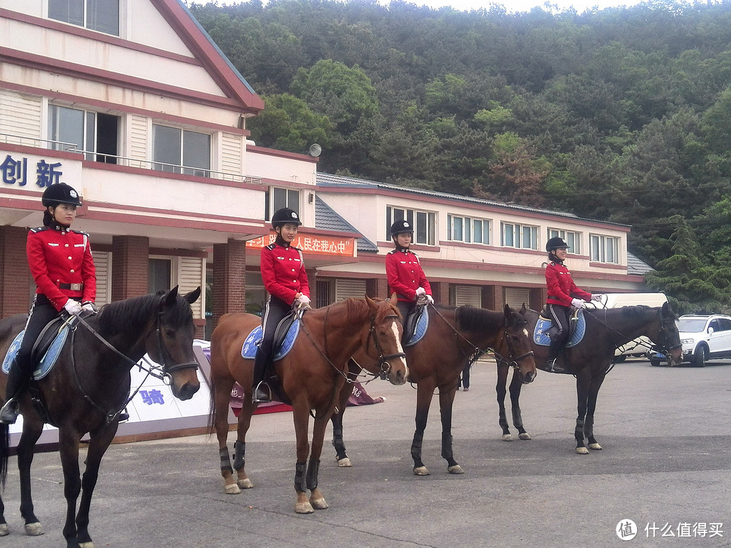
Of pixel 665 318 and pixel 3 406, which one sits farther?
pixel 665 318

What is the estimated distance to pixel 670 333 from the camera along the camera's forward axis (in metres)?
10.9

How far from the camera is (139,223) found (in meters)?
18.3

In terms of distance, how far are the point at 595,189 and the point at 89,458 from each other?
5740 cm

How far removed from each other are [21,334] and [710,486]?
23.3 feet

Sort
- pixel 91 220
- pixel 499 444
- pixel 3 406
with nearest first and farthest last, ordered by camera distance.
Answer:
pixel 3 406 < pixel 499 444 < pixel 91 220

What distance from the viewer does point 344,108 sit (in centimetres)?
6662

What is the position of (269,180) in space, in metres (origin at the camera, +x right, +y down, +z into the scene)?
(-3.44, -3.35, 25.70)

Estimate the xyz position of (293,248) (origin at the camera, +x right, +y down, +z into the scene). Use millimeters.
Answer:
(-874, -308, 8664)

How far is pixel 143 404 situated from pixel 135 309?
639 centimetres

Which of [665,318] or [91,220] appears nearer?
[665,318]

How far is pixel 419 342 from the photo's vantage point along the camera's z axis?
30.3 ft

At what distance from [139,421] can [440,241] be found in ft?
80.7

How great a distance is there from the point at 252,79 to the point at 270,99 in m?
11.7

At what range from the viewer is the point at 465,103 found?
7919 cm

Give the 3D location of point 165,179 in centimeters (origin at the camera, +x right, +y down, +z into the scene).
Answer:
(-528, -249, 1889)

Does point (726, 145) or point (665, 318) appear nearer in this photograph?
point (665, 318)

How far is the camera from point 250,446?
10.8 m

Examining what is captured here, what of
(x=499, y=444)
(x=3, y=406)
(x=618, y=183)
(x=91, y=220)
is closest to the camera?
(x=3, y=406)

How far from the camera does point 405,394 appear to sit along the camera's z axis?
18000 millimetres

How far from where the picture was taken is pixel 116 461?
9.69 metres

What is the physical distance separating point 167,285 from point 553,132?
58566 millimetres

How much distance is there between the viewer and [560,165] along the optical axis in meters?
65.0
